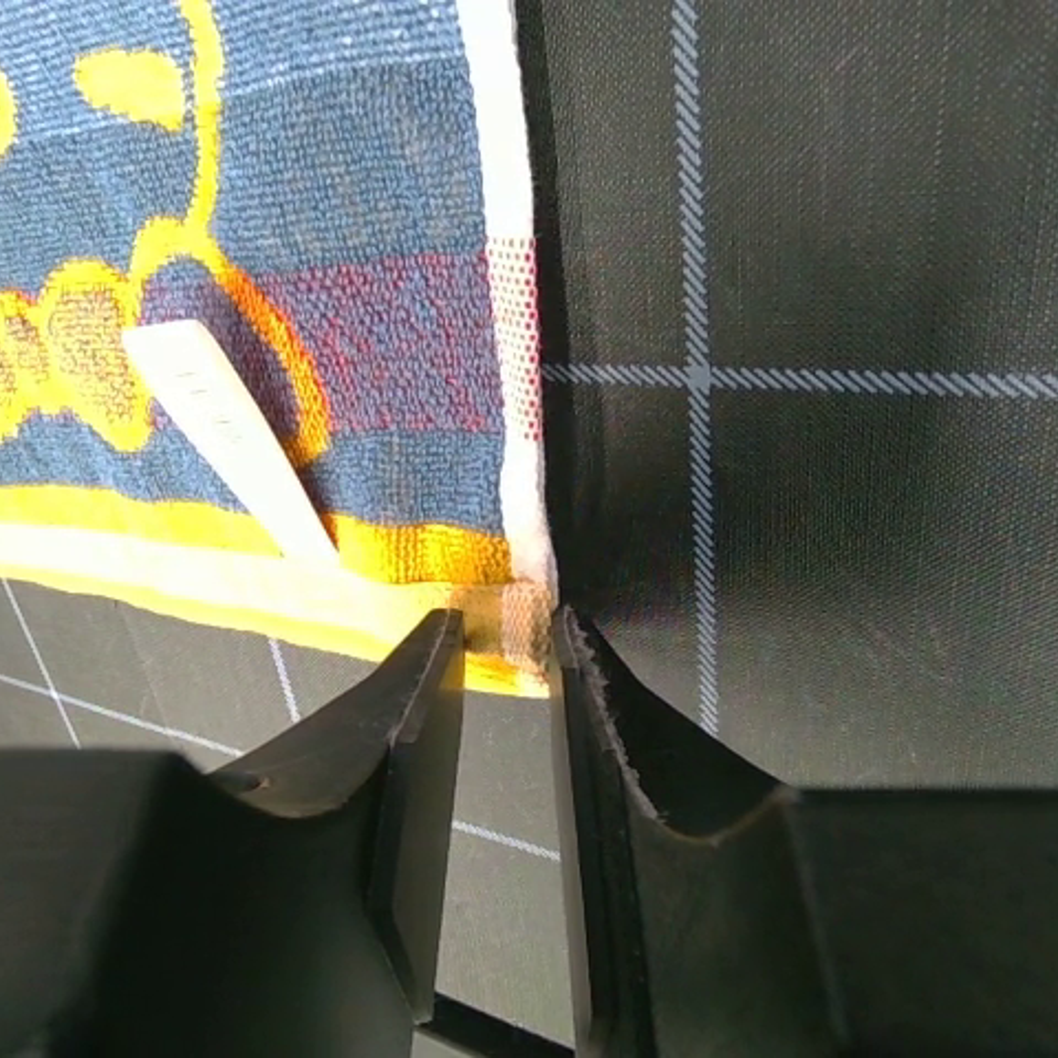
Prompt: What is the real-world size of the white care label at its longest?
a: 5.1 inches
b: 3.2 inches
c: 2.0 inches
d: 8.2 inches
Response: c: 2.0 inches

